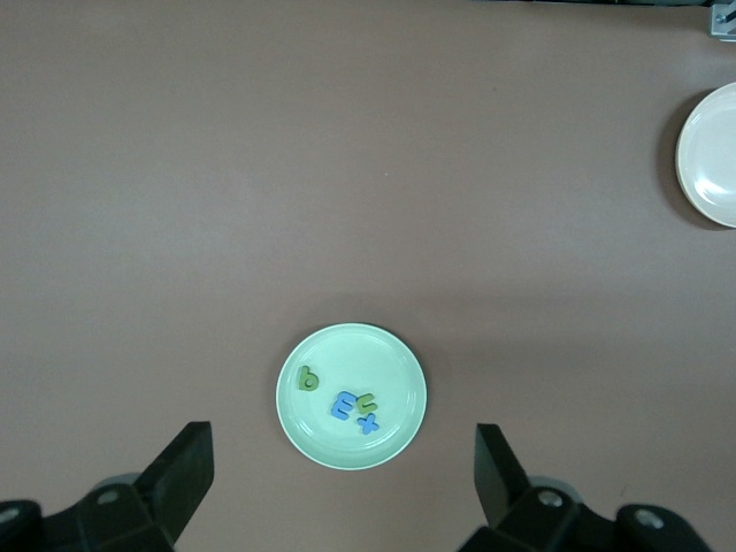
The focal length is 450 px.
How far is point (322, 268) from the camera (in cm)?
60.8
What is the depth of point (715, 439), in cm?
64.9
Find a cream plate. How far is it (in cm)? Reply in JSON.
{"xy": [713, 155], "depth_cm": 61.7}
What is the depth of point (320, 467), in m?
0.623
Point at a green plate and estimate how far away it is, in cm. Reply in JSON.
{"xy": [391, 352], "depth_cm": 61.3}
